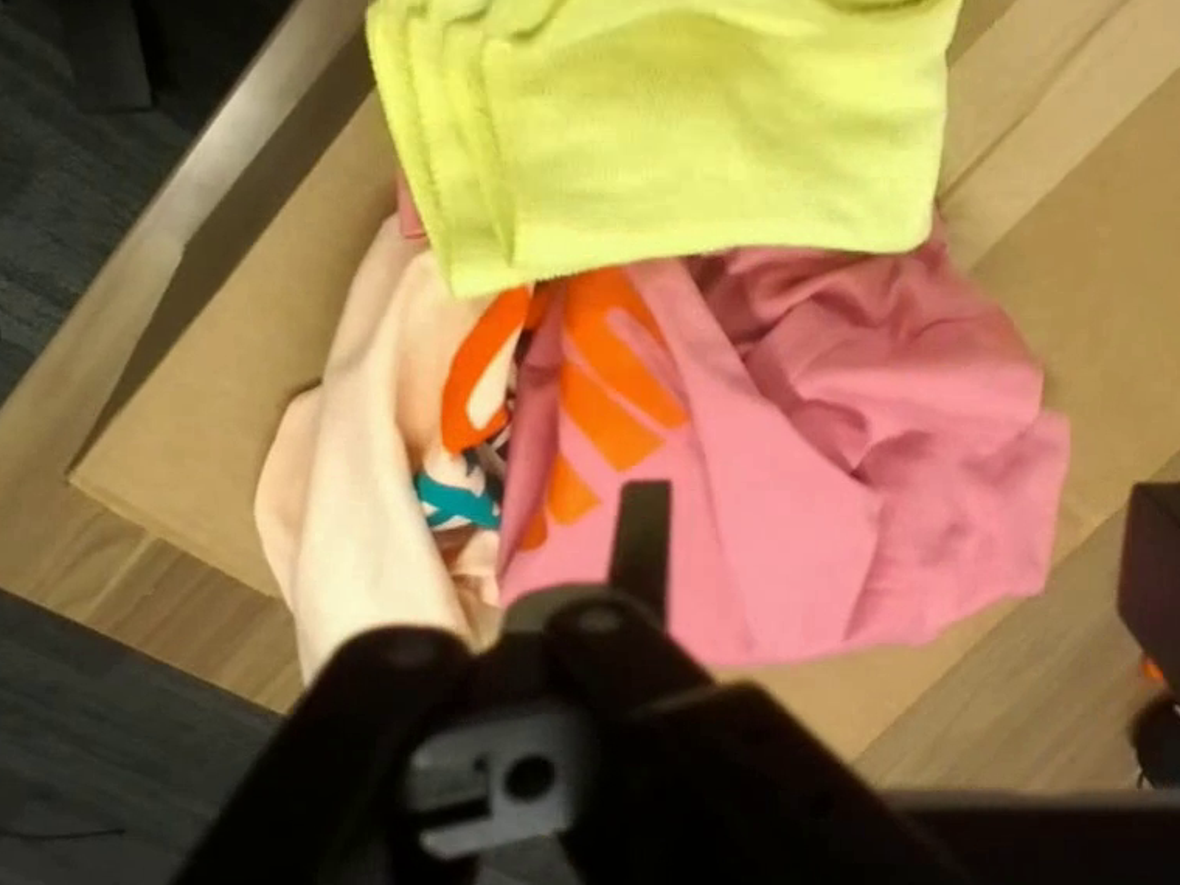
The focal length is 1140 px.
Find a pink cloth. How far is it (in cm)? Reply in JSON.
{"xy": [797, 381], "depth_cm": 35.6}
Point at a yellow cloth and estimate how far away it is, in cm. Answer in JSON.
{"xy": [660, 65], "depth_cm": 27.8}
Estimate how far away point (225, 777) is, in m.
1.716
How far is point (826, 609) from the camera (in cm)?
37.7
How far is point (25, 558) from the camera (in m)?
0.694
